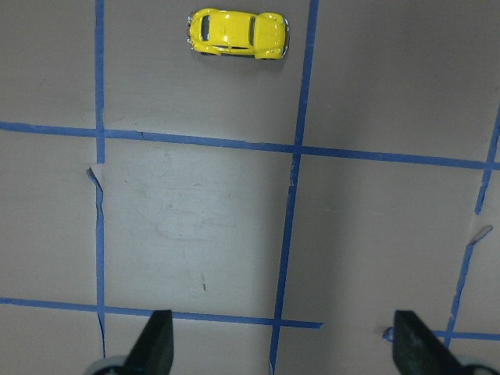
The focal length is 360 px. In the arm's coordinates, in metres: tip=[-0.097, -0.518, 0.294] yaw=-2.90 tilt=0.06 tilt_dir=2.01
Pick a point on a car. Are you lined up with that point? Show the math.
Car: pixel (221, 33)
Going straight down, the gripper lands at: (260, 192)
Gap right in the image ≈ -0.038 m
Gap up in the image ≈ 0.183 m
Image right, in the arm's axes = (cos(yaw), sin(yaw)) = (cos(-2.90), sin(-2.90)) = (-0.971, -0.239)
Image up, in the arm's axes = (-sin(yaw), cos(yaw)) = (0.239, -0.971)
Move = gap right · image right + gap up · image up = -0.038 · (-0.971, -0.239) + 0.183 · (0.239, -0.971) = (0.081, -0.169) m
New position = tip + move = (-0.097, -0.518) + (0.081, -0.169) = (-0.016, -0.687) m
Distance to move = √(0.081² + (-0.169)²) = 0.187 m
Lined up (within 0.02 m)? 0.187 ≥ 0.02, so no
